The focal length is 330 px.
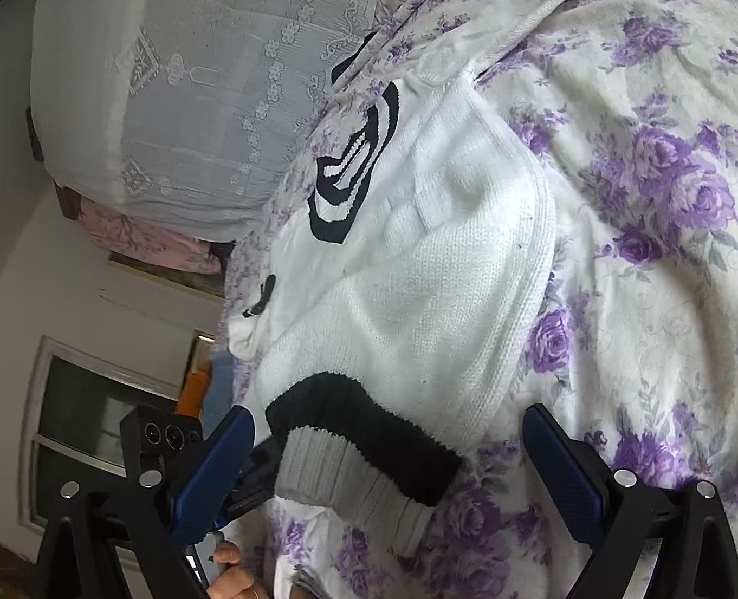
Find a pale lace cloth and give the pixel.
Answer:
(170, 82)

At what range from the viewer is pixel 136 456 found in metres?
0.19

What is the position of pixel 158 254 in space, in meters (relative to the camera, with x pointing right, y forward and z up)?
(-1.134, 1.536, 0.250)

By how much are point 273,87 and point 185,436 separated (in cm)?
76.0

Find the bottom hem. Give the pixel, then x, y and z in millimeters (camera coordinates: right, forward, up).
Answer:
(367, 449), at (-1, 124, -59)

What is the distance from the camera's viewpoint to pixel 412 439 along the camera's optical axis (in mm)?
125

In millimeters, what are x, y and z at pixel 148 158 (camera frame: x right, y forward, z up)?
(-705, 824, 450)

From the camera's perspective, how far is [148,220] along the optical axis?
1.09m

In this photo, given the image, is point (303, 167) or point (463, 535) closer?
point (463, 535)

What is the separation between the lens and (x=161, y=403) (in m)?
1.63

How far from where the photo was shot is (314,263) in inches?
14.62

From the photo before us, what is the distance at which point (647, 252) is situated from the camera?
8.0 cm

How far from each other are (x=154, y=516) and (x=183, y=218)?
128.0cm

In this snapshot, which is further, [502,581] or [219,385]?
[219,385]

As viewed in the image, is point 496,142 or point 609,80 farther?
point 496,142

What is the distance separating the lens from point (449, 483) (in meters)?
0.11

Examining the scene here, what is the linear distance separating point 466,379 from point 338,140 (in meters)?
0.49

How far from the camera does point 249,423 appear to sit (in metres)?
0.11

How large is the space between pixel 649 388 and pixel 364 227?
23.7cm
